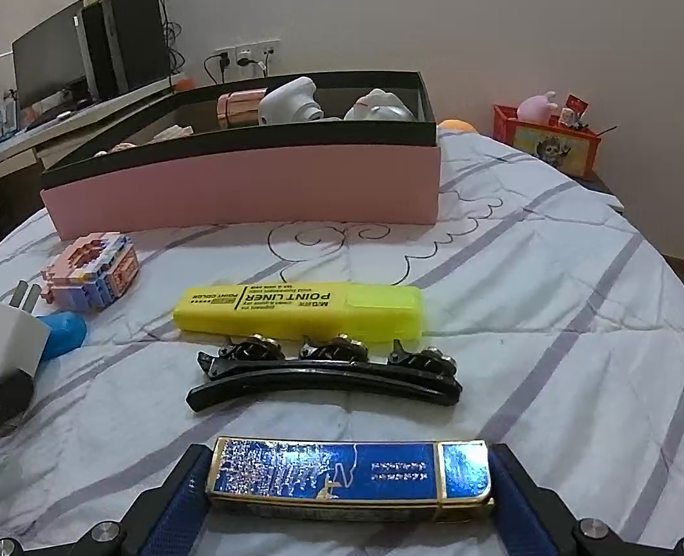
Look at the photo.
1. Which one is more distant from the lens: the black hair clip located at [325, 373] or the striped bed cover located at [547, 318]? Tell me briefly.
The striped bed cover is more distant.
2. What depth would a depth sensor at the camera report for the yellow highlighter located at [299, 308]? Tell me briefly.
Depth: 0.146 metres.
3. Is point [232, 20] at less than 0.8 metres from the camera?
No.
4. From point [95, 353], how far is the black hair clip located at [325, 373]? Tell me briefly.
My estimate is 0.109 metres.
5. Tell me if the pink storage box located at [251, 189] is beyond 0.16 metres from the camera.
Yes.
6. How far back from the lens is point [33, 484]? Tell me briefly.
About 0.097 metres from the camera.
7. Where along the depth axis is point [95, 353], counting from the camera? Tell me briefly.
The camera is 0.152 metres from point [95, 353].
